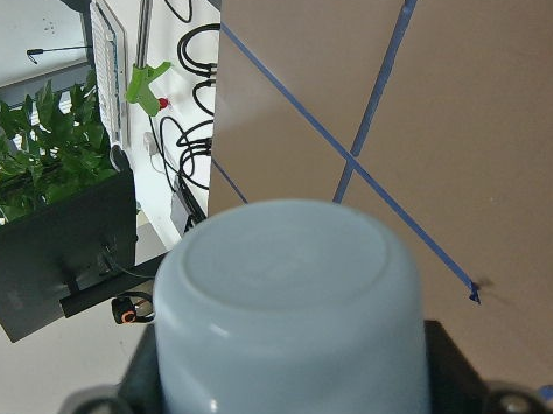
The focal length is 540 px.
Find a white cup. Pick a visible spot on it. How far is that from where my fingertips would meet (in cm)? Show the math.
Where the fingertips would meet: pixel (290, 345), depth: about 16.0 cm
White cup: pixel (288, 320), depth: about 10.0 cm
Forward = object depth - fingertip depth = 10.0 - 16.0 = -6.0 cm
Right of the fingertips: about -0.5 cm
Down from the fingertips: about -2.6 cm
Total distance = sqrt(forward^2 + right^2 + down^2) = sqrt((-6.0)^2 + (-0.5)^2 + (-2.6)^2) = 6.6 cm
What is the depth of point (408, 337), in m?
0.11
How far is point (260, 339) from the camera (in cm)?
9.8
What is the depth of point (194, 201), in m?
1.17
